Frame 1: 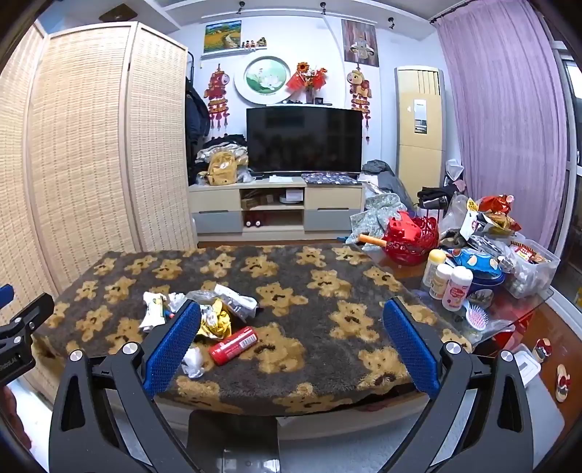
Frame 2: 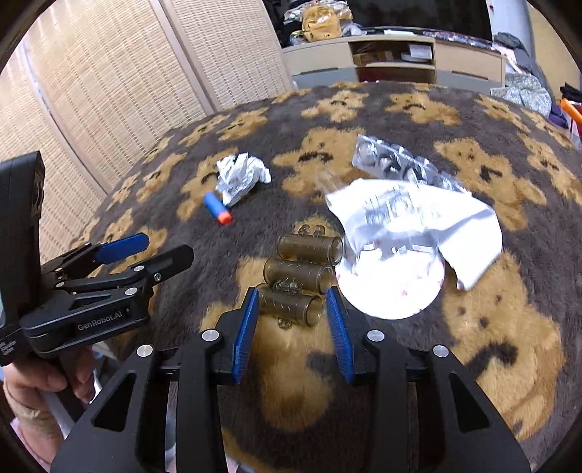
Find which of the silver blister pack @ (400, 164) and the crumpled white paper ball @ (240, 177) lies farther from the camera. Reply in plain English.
My answer is the crumpled white paper ball.

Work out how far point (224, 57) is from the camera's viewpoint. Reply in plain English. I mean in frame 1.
The depth is 166.3 centimetres.

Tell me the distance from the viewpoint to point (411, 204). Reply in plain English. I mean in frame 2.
Point (411, 204) sits about 11.1 centimetres away.

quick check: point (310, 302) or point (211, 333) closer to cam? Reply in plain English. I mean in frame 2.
Point (211, 333), I think.

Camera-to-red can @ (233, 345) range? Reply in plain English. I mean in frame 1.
Roughly 35.3 centimetres.

